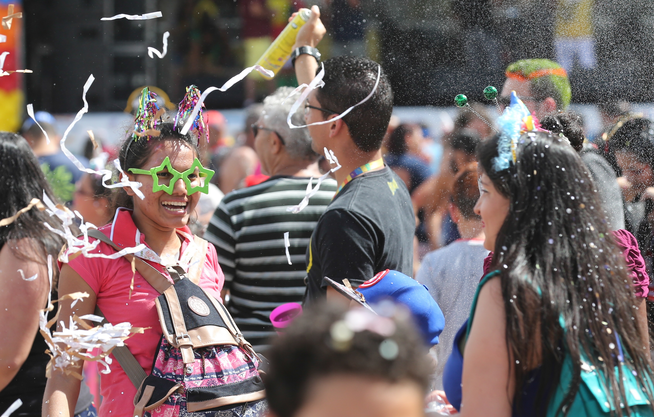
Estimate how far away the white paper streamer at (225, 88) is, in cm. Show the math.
Edge pixels: (180, 132), (272, 71)
Actual size ≈ 20.4 cm
Apparent size = √((272 − 180)² + (132 − 71)²) = 110 px
Focal length ≈ 3790 px
Distance from the camera = focal length × actual size / apparent size = 3790 × 20.4 / 110 = 702.9 cm
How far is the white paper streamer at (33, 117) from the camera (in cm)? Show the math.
Edge pixels: (27, 104), (48, 144)
Actual size ≈ 8.2 cm
Apparent size = √((48 − 27)² + (144 − 104)²) = 45 px
Distance from the camera = focal length × actual size / apparent size = 3790 × 8.2 / 45 = 690.6 cm
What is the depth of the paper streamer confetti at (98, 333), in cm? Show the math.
Edge pixels: (39, 328), (145, 328)
Actual size ≈ 18.9 cm
Apparent size = 145 − 39 = 106 px
Distance from the camera = focal length × actual size / apparent size = 3790 × 18.9 / 106 = 675.8 cm
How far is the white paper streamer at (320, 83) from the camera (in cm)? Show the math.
Edge pixels: (288, 95), (372, 95)
Actual size ≈ 15.6 cm
Apparent size = 372 − 288 = 84 px
Distance from the camera = focal length × actual size / apparent size = 3790 × 15.6 / 84 = 703.9 cm
